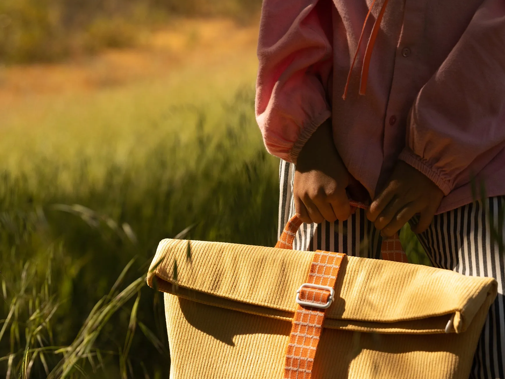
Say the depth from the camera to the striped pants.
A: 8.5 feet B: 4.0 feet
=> B: 4.0 feet
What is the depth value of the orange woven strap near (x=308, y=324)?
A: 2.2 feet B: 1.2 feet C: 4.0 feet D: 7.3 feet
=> C: 4.0 feet
